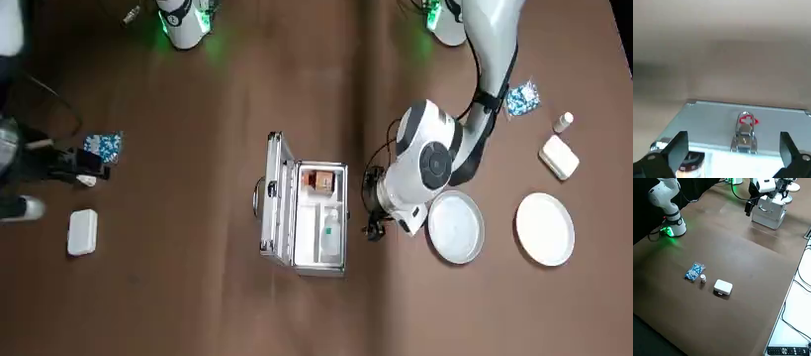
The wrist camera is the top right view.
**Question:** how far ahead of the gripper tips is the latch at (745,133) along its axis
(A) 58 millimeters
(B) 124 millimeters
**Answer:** A

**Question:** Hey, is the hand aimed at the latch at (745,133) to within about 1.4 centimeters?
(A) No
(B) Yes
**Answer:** A

